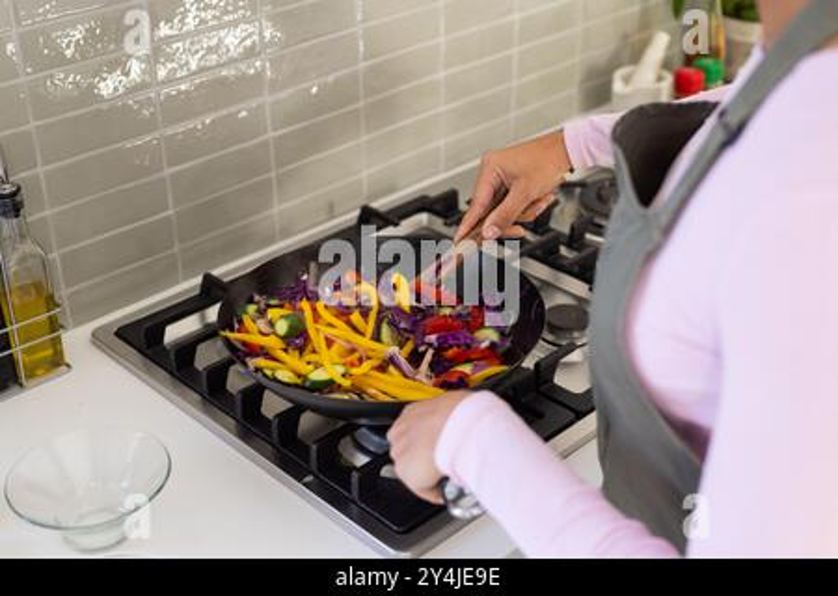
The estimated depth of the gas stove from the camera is 1.65 metres.
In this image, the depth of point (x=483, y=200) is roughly 1.73 metres.
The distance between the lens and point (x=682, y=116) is 1.49 metres.
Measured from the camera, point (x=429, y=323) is 1.75 metres away.
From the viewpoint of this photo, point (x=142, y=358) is 1.77 metres away.
